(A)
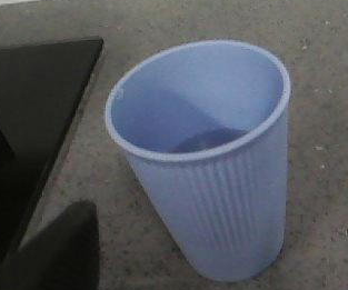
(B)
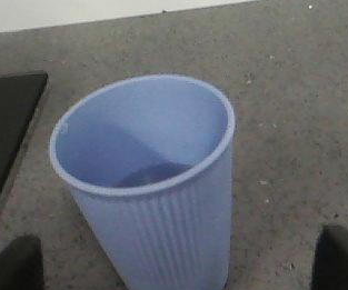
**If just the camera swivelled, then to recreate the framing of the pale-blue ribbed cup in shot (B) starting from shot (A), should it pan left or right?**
right

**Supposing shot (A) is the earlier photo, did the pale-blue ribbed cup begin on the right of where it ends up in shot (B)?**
yes

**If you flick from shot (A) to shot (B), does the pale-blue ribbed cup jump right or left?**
left

